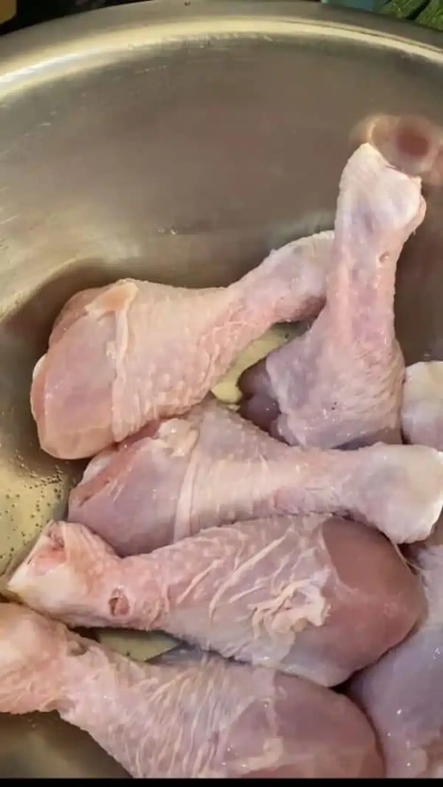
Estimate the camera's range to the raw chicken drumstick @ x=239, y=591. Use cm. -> 45.3
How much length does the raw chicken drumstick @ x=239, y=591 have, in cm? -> 13.5
